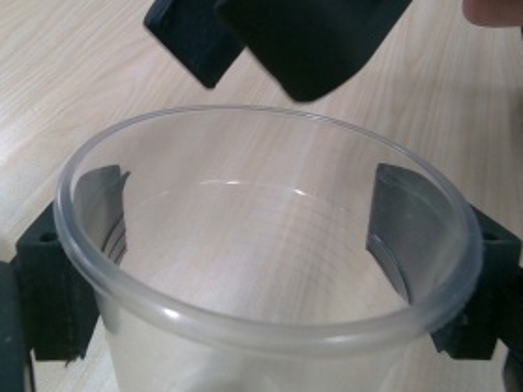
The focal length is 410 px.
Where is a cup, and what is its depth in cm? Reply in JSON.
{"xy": [297, 302], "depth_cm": 15.8}
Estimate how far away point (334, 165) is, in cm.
12.9
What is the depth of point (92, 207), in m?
0.093
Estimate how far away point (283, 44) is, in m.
0.062
